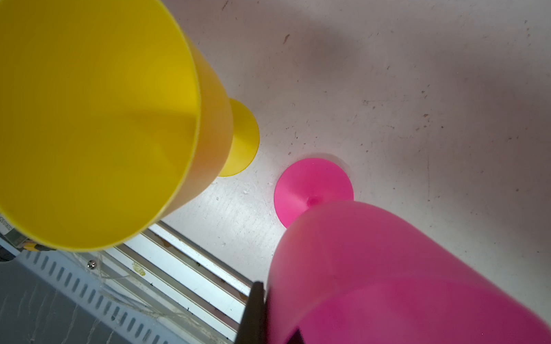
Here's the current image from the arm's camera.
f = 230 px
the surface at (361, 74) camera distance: 21.9 cm.
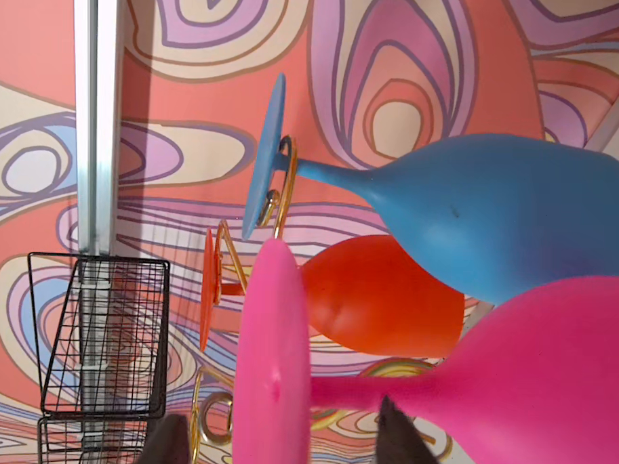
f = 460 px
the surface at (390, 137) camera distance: 44.4 cm.
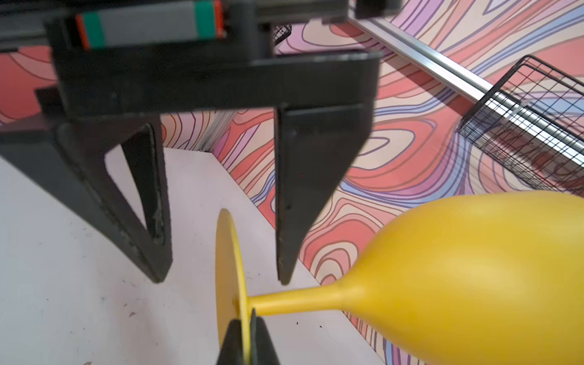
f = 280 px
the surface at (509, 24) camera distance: 56.1 cm.
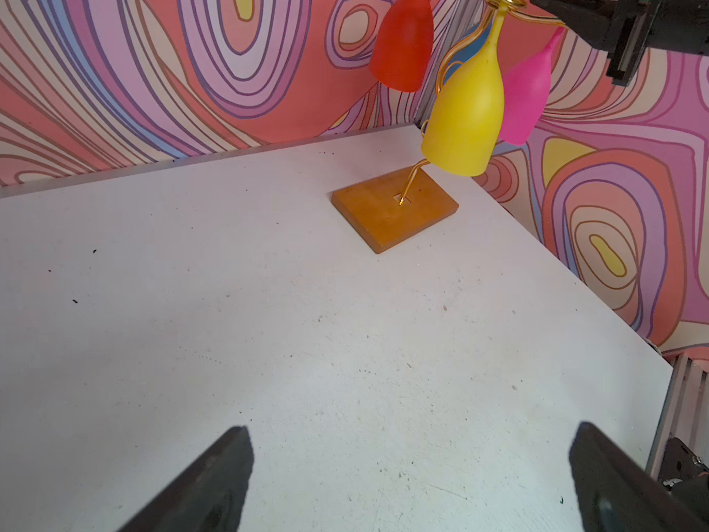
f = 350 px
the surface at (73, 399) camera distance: 34.5 cm.
